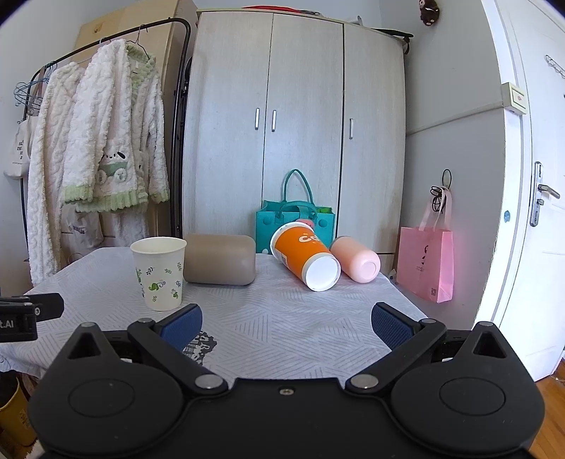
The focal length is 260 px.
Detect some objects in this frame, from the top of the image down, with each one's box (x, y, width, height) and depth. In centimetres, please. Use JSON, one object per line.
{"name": "white wardrobe", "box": [182, 10, 223, 244], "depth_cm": 100.2}
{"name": "white door", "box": [182, 12, 91, 225], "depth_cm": 104.0}
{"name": "white door", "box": [262, 14, 81, 198], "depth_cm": 106.3}
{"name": "black clothes rack", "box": [21, 17, 171, 224], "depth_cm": 105.2}
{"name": "white door", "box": [337, 25, 68, 232], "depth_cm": 115.9}
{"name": "white fluffy robe", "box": [63, 40, 84, 171], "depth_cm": 67.2}
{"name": "teal handbag", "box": [255, 169, 80, 85], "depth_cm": 94.0}
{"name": "pink tote bag", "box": [397, 187, 57, 116], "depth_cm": 90.5}
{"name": "orange paper cup", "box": [270, 222, 71, 70], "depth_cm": 42.2}
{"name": "beige cylindrical container", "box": [184, 234, 72, 51], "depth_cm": 35.8}
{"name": "pink bottle", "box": [330, 236, 51, 47], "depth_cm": 41.1}
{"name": "white paper cup", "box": [130, 237, 57, 74], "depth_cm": 26.8}

